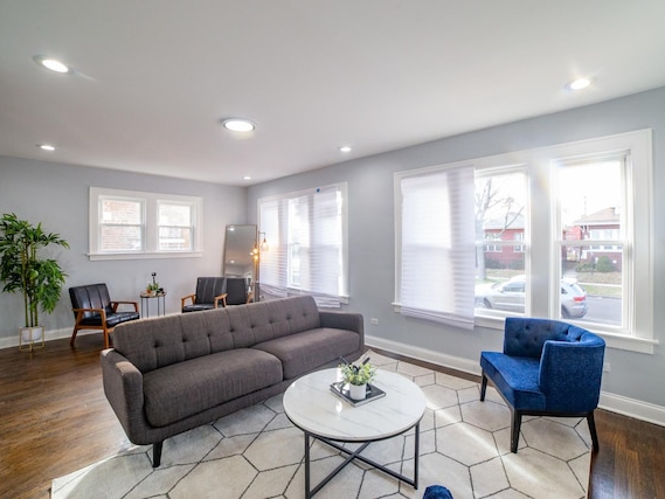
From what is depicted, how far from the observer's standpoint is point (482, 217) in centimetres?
330

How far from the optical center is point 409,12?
1574 mm

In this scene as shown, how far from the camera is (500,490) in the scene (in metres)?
1.72

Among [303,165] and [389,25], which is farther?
[303,165]

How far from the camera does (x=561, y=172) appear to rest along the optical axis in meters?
2.82

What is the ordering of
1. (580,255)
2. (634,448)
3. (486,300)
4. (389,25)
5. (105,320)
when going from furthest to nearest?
1. (105,320)
2. (486,300)
3. (580,255)
4. (634,448)
5. (389,25)

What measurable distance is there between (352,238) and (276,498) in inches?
124

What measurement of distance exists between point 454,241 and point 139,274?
5029mm

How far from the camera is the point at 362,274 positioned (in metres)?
4.29

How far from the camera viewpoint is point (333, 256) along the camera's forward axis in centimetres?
461

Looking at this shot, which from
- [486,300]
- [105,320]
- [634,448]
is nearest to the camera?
[634,448]

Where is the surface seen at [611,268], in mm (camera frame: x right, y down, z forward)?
(2412, 161, 2606)

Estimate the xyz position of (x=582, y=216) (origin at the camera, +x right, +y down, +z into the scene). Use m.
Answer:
(2.26, -0.29, 2.73)

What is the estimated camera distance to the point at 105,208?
5.08 meters

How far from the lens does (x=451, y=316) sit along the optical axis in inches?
133

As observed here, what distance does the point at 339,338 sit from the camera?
3.13 meters

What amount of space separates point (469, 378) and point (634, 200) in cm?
211

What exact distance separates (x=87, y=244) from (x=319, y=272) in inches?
142

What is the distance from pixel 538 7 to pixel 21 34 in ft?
9.03

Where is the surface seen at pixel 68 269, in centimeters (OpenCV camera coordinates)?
(-393, 30, 475)

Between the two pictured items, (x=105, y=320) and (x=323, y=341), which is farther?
(x=105, y=320)

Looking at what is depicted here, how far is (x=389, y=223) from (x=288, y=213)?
2.15 meters

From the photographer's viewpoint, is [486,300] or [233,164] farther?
[233,164]
